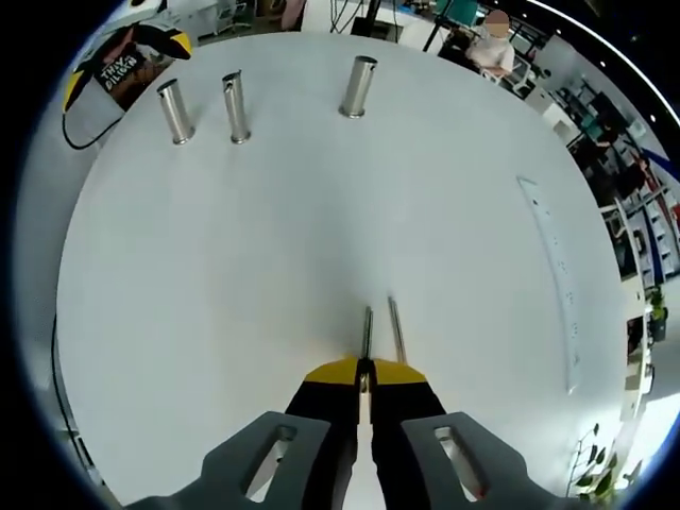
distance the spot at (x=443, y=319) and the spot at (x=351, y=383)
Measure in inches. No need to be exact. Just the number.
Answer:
3
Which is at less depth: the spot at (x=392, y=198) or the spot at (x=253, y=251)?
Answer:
spot at (x=253, y=251)
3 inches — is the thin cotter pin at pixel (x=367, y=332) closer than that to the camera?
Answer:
No.
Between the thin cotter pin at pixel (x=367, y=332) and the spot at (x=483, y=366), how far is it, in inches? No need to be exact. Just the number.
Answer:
4
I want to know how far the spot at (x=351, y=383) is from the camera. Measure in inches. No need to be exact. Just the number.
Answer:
3
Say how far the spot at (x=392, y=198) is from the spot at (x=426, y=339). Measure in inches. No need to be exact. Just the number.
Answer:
4
